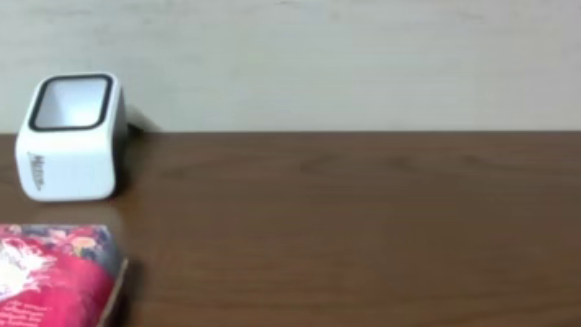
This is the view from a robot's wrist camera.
Estimate the real-world distance between the point at column 320, row 92 and the point at column 100, row 23.
Looks like 9.8 inches.
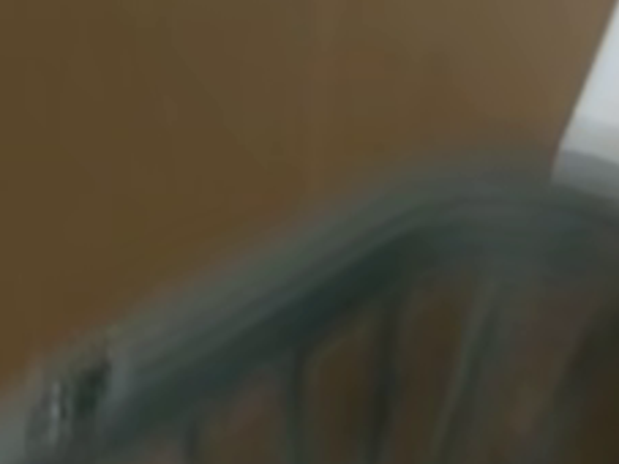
Estimate the real-world distance between the point at column 214, row 427 and the point at column 500, row 427.
Looks like 4.8 inches.
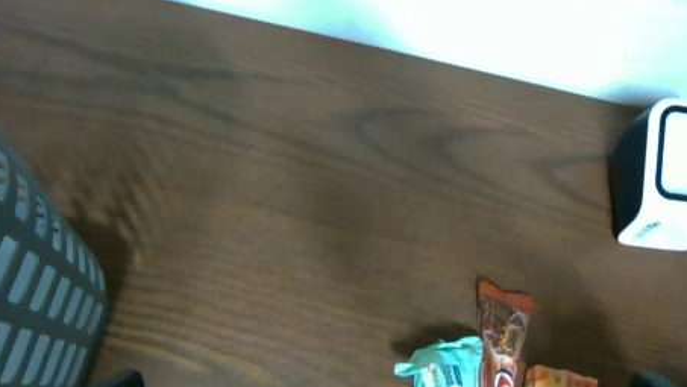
Estimate the real-world distance between the point at column 305, row 199 and the point at column 320, row 15.
Looks like 7.7 inches.
